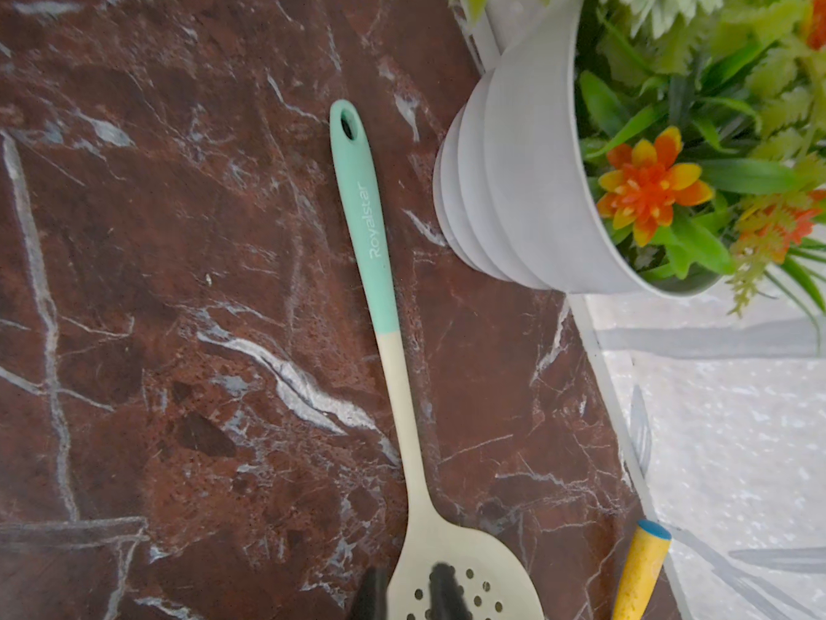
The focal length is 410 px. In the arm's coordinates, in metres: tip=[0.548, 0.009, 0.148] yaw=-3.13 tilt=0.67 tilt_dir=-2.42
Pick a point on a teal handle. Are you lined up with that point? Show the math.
Teal handle: pixel (348, 136)
Where the gripper would land if lowered straight down: (278, 449)
Offset right in the image ≈ 0.036 m
Offset up in the image ≈ 0.148 m
Image right, in the arm's axes = (cos(yaw), sin(yaw)) = (cos(-3.13), sin(-3.13)) = (-1.000, -0.012)
Image up, in the arm's axes = (-sin(yaw), cos(yaw)) = (0.012, -1.000)
Move = offset right × image right + offset up × image up = 0.036 × (-1.000, -0.012) + 0.148 × (0.012, -1.000) = (-0.034, -0.148) m
Goal = tip + move = (0.548, 0.009) + (-0.034, -0.148) = (0.514, -0.139) m
Length of the move = √((-0.034)² + (-0.148)²) = 0.152 m
Lined up (within 0.02 m)? 0.152 ≥ 0.02, so no
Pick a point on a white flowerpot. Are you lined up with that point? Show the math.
White flowerpot: pixel (545, 226)
Where the gripper would land if lowered straight down: (278, 449)
Offset right in the image ≈ 0.080 m
Offset up in the image ≈ 0.093 m
Image right, in the arm's axes = (cos(yaw), sin(yaw)) = (cos(-3.13), sin(-3.13)) = (-1.000, -0.012)
Image up, in the arm's axes = (-sin(yaw), cos(yaw)) = (0.012, -1.000)
Move = offset right × image right + offset up × image up = 0.080 × (-1.000, -0.012) + 0.093 × (0.012, -1.000) = (-0.079, -0.094) m
Goal = tip + move = (0.548, 0.009) + (-0.079, -0.094) = (0.469, -0.085) m
Length of the move = √((-0.079)² + (-0.094)²) = 0.123 m
Lined up (within 0.02 m)? 0.123 ≥ 0.02, so no
